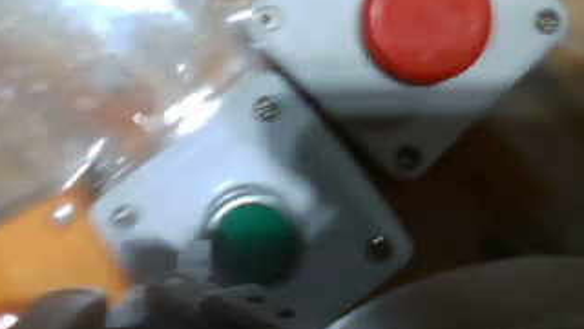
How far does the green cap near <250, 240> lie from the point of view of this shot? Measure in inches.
9.1 inches

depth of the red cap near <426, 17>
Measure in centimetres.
22.0 centimetres

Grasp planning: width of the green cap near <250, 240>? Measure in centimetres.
2.5 centimetres

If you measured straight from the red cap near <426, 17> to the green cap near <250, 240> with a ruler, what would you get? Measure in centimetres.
7.8 centimetres

